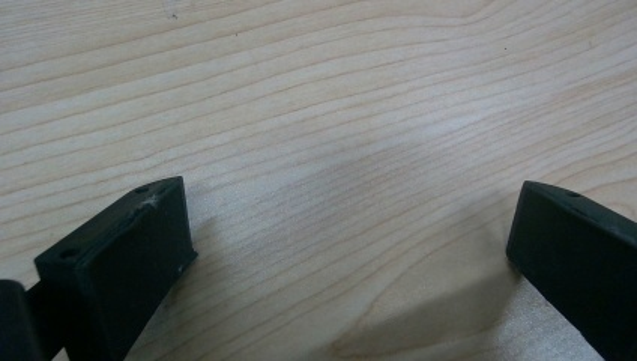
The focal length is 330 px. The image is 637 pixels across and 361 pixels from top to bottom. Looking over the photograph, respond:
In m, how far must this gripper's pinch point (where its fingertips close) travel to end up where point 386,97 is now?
0.044

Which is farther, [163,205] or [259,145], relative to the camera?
[259,145]

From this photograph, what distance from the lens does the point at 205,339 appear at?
0.092 meters

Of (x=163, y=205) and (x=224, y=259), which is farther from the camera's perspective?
(x=224, y=259)

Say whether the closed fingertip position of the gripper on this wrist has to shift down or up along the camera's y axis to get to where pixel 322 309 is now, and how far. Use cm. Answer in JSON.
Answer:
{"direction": "down", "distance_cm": 3.0}

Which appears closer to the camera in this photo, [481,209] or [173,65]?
[481,209]

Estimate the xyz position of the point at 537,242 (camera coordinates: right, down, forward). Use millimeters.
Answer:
(53, 15, 78)

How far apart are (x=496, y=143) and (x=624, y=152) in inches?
1.72

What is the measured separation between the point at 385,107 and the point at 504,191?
0.051 m

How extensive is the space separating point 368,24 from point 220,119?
7.6 cm

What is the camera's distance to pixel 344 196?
10.9 cm

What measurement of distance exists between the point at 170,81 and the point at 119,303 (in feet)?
0.308

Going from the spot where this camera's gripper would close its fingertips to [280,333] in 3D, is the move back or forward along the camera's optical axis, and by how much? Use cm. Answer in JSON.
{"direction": "back", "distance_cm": 2.1}

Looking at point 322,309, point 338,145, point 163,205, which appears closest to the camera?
point 163,205

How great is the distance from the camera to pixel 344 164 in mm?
113

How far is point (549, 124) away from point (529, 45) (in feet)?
0.127

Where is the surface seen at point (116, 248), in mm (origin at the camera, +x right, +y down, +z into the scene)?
(-38, 13, 60)

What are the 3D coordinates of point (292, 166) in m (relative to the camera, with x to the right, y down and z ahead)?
(-0.009, -0.005, 0.113)

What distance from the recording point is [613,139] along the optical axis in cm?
11.6

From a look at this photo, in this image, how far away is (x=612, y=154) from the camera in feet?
0.372

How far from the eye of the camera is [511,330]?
0.093 meters

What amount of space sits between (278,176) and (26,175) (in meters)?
0.088

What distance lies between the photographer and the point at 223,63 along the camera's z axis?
0.433 feet

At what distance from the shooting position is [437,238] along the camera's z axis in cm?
10.3

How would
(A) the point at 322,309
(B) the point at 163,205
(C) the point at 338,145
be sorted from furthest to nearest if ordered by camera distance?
(C) the point at 338,145 > (A) the point at 322,309 > (B) the point at 163,205

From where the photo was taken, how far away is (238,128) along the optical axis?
4.71 inches

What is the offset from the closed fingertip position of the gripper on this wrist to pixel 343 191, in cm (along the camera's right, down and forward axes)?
(-0.1, -0.4, -0.4)
